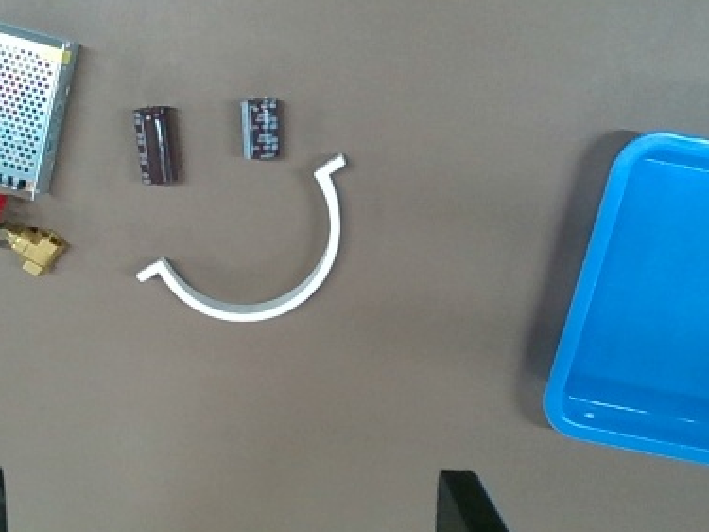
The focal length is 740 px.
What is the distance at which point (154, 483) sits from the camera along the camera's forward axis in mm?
677

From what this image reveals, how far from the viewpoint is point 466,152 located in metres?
0.62

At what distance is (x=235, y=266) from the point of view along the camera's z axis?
24.73 inches

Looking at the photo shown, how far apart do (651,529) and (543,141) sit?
0.38m

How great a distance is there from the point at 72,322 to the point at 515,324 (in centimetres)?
38.9

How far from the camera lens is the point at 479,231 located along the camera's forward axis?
63.4 centimetres

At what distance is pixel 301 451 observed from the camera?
26.67 inches

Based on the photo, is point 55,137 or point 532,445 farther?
point 532,445

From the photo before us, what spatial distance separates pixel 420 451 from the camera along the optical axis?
0.68 meters

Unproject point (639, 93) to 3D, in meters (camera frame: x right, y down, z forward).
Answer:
(0.228, -0.139, 0.613)

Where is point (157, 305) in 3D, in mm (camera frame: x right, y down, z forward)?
(-173, 35, 633)

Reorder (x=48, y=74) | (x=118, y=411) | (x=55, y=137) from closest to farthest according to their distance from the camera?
(x=48, y=74) < (x=55, y=137) < (x=118, y=411)

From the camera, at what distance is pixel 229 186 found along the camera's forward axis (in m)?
0.61

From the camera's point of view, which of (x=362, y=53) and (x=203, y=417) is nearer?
(x=362, y=53)

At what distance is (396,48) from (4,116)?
0.32 meters

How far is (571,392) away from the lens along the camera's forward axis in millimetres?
673

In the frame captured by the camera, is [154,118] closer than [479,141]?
Yes

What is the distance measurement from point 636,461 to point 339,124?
1.327 feet

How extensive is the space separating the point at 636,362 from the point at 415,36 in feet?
1.12

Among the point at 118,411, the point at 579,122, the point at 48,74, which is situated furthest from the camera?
the point at 118,411

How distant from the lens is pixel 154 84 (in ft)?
1.92

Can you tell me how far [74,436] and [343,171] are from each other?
347 mm

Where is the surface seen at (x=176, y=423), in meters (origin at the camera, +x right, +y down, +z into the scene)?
(-0.163, 0.144, 0.663)
